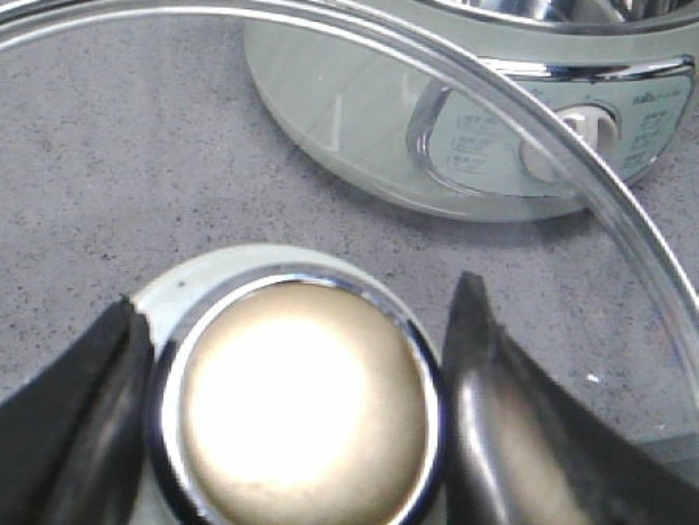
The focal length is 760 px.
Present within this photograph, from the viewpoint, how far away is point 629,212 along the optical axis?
0.182 metres

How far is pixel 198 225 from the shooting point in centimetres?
37.9

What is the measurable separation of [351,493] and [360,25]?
124mm

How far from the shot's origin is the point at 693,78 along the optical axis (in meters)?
0.326

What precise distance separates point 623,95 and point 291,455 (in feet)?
0.863

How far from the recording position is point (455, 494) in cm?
10.8

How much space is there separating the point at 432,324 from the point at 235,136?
6.02 inches

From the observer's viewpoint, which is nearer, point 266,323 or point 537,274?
point 266,323

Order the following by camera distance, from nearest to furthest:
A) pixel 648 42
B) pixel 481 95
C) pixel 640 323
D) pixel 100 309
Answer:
pixel 481 95 < pixel 648 42 < pixel 100 309 < pixel 640 323

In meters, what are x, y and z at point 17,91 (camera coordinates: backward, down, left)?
(-0.418, -0.096, 0.187)

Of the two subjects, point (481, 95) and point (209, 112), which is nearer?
point (481, 95)

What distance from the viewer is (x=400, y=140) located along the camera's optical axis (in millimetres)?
341

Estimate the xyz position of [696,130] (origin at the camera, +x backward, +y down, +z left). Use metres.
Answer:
(-0.473, -0.081, -0.211)

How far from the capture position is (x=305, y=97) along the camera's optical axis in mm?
359

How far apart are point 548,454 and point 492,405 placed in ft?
0.048

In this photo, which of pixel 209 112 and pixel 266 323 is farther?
pixel 209 112

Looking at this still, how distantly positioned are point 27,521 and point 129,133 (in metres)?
0.364

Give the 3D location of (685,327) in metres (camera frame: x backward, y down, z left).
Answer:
(-0.173, 0.014, -0.073)

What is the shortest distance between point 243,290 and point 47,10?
96 mm

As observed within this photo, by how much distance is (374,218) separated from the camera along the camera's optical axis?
397 millimetres

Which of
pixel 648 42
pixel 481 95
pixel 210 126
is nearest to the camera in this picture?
pixel 481 95

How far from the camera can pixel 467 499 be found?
10.4cm

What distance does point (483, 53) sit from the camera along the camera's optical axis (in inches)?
11.93
